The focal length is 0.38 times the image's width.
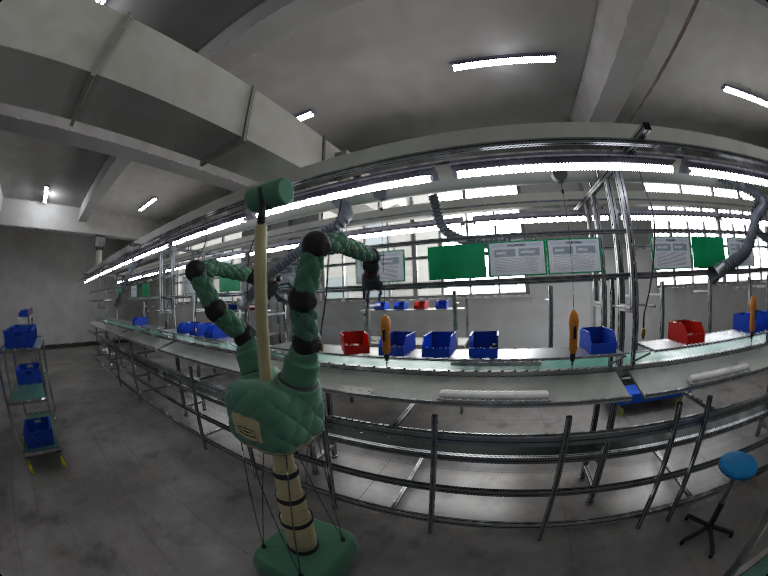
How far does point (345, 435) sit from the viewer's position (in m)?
2.03

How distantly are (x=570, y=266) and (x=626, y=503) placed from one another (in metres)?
1.78

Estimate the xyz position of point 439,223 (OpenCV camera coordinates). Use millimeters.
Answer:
(407, -472, 2052)

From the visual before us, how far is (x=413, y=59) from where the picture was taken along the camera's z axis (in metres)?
2.64

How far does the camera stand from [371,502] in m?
1.72

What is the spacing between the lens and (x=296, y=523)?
1.01 m

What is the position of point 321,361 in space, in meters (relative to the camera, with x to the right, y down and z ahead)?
(-0.464, 0.545, 2.061)

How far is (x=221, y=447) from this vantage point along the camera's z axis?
217.3 cm

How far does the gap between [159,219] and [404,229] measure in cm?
925.6

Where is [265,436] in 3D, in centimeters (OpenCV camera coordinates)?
(-43.1, 54.1, 89.4)

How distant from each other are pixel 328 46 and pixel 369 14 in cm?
63.5

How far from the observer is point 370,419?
3309mm

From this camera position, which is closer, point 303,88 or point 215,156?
point 215,156

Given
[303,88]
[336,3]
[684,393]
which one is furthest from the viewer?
[303,88]

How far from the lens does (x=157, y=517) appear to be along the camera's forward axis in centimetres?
110.8

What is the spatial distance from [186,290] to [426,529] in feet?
9.90

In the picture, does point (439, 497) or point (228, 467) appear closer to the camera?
point (439, 497)

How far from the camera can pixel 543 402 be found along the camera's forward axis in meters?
1.20

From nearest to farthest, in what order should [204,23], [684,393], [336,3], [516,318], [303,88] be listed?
[684,393] < [336,3] < [204,23] < [303,88] < [516,318]

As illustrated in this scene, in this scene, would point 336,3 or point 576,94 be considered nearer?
point 336,3

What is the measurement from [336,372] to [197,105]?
1949 mm

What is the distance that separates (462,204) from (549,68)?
2.47m

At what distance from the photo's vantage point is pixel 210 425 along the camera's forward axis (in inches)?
110.36
